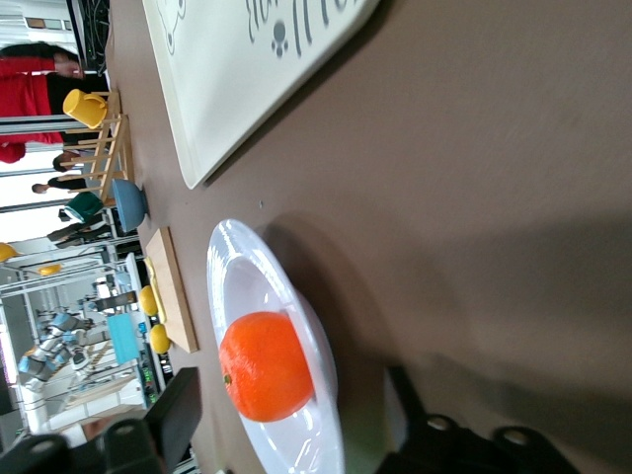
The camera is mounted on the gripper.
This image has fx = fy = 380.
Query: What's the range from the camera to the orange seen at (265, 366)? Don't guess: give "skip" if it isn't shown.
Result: The orange seen at (265, 366) lies at roughly 9.3 in from the camera.
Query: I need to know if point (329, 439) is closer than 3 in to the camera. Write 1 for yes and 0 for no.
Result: 0
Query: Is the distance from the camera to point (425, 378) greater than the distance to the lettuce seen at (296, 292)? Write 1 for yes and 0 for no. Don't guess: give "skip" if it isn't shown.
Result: skip
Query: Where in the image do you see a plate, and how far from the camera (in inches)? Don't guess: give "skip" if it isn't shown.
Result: (238, 257), 11.4 in
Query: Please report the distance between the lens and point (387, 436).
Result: The camera's distance to point (387, 436) comes out to 8.4 in.
